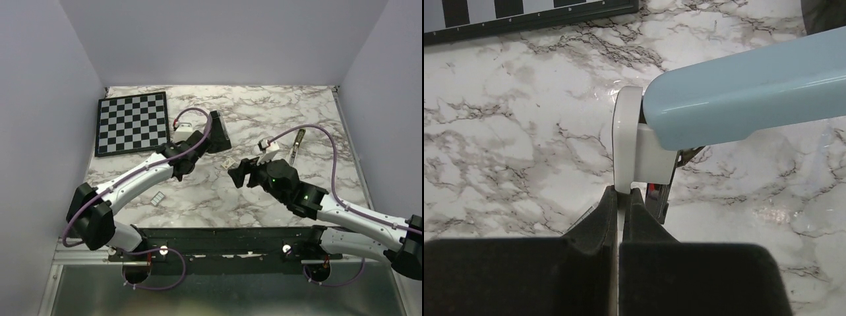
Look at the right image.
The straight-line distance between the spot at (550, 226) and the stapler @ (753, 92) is 29.5 centimeters.
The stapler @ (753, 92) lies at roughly 8.2 centimeters from the camera.
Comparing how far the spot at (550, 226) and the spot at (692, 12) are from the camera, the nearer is the spot at (692, 12).
